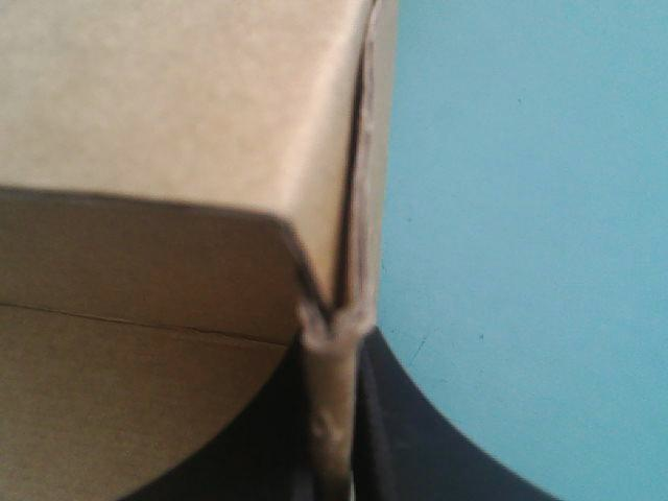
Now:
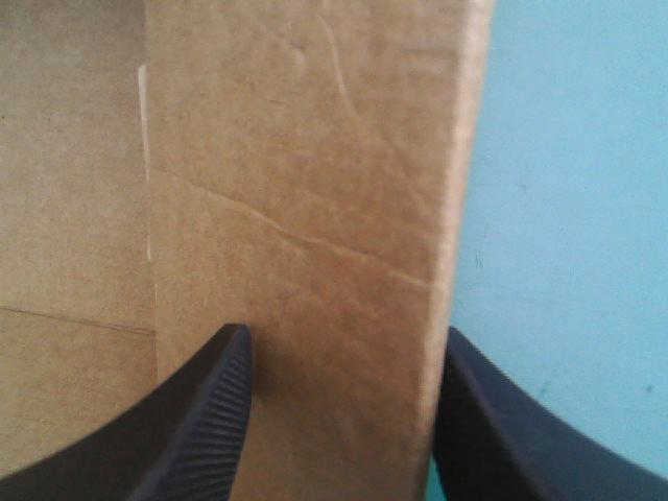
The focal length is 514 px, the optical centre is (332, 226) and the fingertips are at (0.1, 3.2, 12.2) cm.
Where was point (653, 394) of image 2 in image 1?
[483, 339]
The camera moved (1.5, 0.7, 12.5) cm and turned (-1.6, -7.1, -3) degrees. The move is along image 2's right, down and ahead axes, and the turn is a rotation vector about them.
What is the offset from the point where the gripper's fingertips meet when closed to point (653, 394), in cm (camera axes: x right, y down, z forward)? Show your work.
Match in image 1: (483, 339)
Lens distortion: small
Without the rotation = (483, 339) rotated by (1.6, 7.1, 3) degrees = (548, 338)
Disparity in x = 548 − 653 = -105 px
Pixels from centre = 548 − 332 = 216 px
Depth = (focal length × move right − pixels from centre × move ahead) ÷ disparity = (514 × 1.5 − 216 × 12.5) ÷ (-105) = (771 − 2700) ÷ (-105) = -1929 ÷ (-105) = 18.4 cm
Right of the camera = (x − centre x) × depth ÷ focal length = (653 − 332) × 18.4 ÷ 514 = 11.5 cm
Down from the camera = (y − centre y) × depth ÷ focal length = (394 − 226) × 18.4 ÷ 514 = 6.0 cm
Offset = (right, down, depth) − fingertips = (11.5, 6.0, 18.4) − (0.1, 3.2, 12.2) = (11.4, 2.8, 6.2) cm
Between the fingers? no
